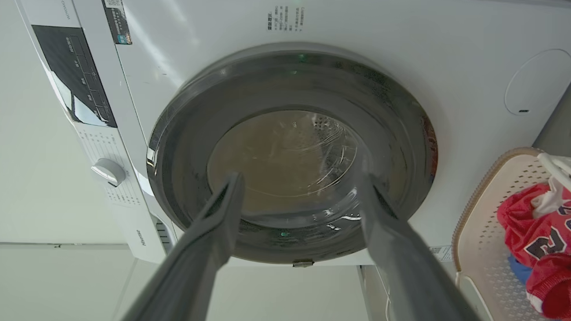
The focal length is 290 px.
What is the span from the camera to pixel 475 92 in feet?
1.434

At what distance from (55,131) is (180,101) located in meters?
1.144

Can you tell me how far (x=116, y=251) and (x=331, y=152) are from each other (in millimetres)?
1587

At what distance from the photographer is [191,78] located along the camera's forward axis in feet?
1.355

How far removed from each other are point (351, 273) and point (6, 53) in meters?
1.687

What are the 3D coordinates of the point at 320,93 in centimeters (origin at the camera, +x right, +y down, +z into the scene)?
(4.7, -9.2, 38.8)

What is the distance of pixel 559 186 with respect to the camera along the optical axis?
43.0cm

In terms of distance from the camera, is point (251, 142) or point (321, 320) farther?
point (321, 320)

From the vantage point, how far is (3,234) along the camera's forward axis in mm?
1606

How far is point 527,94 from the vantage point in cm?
44.1

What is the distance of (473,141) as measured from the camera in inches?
19.44

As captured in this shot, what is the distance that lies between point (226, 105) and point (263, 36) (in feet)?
0.337

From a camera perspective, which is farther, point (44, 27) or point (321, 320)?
point (321, 320)

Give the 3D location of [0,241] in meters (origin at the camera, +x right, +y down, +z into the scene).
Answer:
(-1.648, 0.468, 1.639)

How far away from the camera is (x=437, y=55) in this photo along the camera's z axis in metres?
0.400

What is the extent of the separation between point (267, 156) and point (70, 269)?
160.9 cm

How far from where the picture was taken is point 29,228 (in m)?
1.573

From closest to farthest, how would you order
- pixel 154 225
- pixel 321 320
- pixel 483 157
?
pixel 483 157, pixel 154 225, pixel 321 320

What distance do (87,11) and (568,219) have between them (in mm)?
704

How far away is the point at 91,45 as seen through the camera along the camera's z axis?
15.36 inches

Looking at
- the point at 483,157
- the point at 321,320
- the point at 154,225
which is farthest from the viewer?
the point at 321,320

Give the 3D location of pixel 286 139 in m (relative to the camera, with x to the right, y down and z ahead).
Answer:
(0.002, -0.040, 0.521)

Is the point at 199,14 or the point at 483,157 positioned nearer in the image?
the point at 199,14
